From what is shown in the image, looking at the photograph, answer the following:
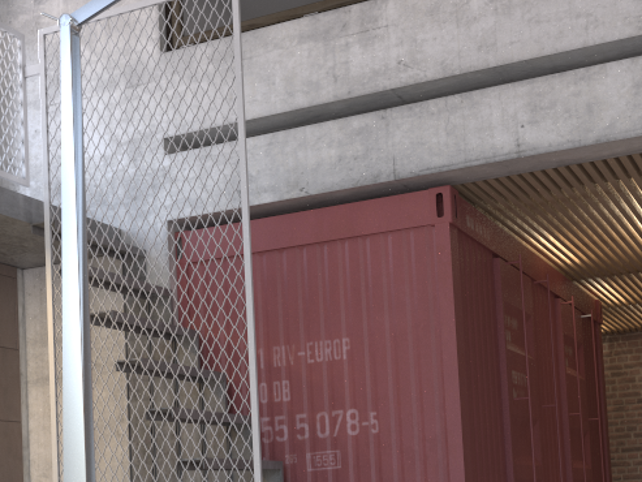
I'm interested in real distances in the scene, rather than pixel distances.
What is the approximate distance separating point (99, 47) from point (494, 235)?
2990mm

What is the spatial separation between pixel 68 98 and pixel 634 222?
19.6 feet

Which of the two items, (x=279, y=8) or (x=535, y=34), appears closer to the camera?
(x=535, y=34)

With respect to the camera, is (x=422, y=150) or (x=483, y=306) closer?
(x=422, y=150)

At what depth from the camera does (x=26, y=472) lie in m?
7.67

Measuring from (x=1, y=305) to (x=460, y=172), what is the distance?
3204mm

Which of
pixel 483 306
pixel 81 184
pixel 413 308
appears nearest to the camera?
pixel 81 184

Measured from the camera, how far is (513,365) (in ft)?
25.8

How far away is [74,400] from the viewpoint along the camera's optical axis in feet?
10.0

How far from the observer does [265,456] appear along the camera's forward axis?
713 centimetres

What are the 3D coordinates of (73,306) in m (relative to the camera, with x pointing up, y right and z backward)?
(-0.18, -0.68, -3.12)

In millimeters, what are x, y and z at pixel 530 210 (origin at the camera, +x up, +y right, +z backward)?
(194, 1430, -7979)

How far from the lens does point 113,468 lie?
744cm

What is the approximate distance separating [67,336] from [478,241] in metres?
4.70

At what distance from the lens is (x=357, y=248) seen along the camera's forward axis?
23.4 ft

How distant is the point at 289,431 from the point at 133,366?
3.73 feet

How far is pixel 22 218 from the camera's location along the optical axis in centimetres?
679

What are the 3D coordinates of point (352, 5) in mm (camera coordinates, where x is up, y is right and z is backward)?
(1419, 188, -7342)

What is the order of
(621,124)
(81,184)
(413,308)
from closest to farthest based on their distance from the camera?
(81,184), (621,124), (413,308)

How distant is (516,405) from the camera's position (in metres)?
7.79

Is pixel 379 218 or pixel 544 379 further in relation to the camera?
pixel 544 379

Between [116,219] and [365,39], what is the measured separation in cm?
203

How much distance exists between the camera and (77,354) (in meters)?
3.09
